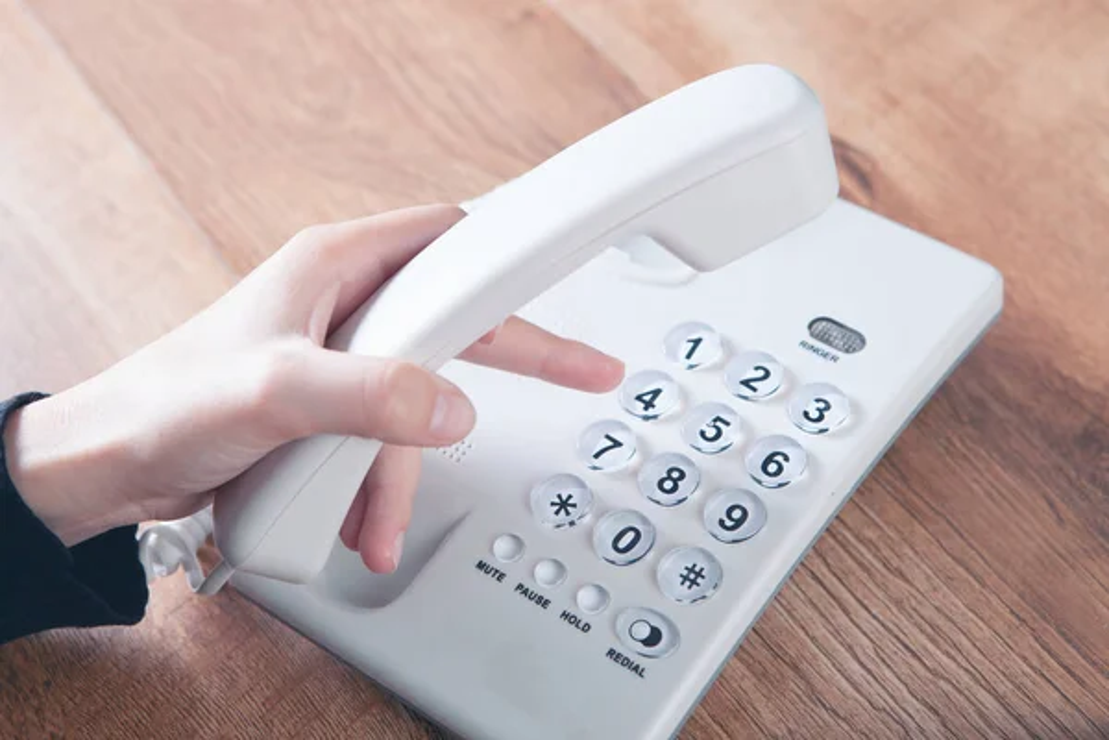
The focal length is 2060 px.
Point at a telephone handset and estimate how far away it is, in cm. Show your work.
Position in the image: (525, 248)
Edge pixels: (215, 520), (797, 82)
Apparent size = √((797 - 215)² + (520 - 82)²) = 728 px
Physical size ≈ 18.5 cm
Depth = focal length · physical size / apparent size = 2060 · 18.5 / 728 = 52.3 cm
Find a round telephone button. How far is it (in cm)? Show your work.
Position in the image: (690, 574)
Edge pixels: (657, 576), (723, 574)
Apparent size = √((723 - 657)² + (576 - 574)²) = 66 px
Physical size ≈ 1.8 cm
Depth = focal length · physical size / apparent size = 2060 · 1.8 / 66 = 56.2 cm
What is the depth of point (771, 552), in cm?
54.2
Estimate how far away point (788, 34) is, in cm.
70.0
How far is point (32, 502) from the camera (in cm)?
55.4
